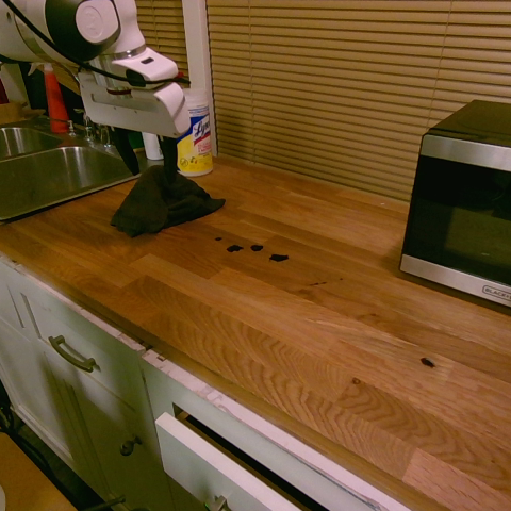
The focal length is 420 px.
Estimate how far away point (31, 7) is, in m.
0.48
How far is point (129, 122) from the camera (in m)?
0.69
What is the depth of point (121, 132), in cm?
72.8
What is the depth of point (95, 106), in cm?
70.2
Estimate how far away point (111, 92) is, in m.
0.65
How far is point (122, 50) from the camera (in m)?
0.60
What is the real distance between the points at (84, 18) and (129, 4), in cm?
10.5
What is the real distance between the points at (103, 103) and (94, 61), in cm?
9.1
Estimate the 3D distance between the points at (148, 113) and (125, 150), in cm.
12.0
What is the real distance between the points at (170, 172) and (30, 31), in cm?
28.3
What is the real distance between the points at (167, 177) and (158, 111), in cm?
12.5
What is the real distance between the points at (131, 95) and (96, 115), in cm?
10.6
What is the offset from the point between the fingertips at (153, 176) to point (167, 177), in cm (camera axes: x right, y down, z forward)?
3.3, 0.8, -3.3
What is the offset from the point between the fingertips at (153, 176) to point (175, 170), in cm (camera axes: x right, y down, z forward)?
4.5, -0.4, -2.8
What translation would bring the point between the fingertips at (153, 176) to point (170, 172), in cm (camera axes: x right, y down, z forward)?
4.0, 0.1, -3.7
